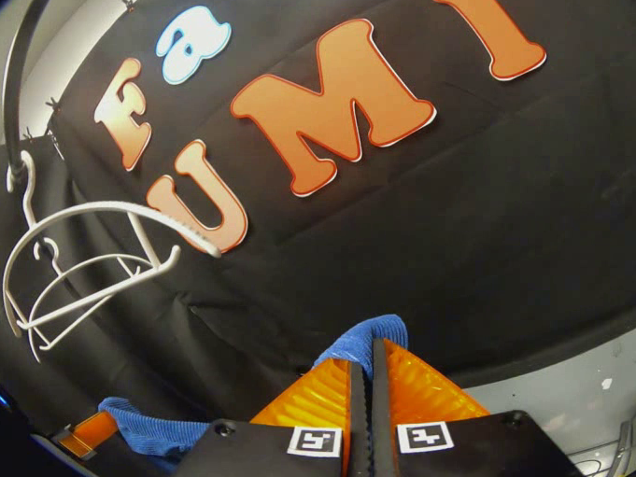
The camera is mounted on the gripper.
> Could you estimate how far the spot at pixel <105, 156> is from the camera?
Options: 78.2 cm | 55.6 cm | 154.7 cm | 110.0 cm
78.2 cm
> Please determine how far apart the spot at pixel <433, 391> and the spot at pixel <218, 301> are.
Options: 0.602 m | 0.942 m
0.942 m
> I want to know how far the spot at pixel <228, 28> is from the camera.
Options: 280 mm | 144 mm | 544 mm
544 mm
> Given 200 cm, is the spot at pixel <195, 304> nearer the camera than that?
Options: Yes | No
Yes
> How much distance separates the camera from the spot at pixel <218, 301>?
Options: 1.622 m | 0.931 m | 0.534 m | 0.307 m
0.931 m
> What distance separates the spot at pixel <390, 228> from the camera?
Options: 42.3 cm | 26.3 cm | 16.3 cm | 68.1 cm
68.1 cm
